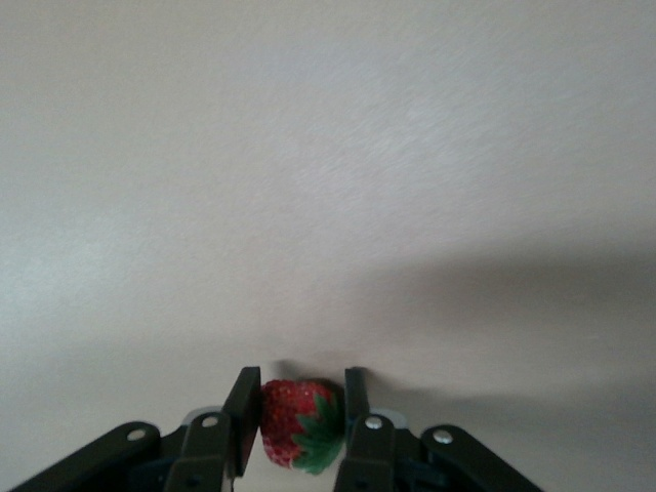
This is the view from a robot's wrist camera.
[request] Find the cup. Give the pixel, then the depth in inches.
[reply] Cup not visible.
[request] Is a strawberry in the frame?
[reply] Yes.
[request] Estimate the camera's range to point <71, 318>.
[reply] Roughly 8.1 inches.
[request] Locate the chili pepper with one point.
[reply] No chili pepper in this image.
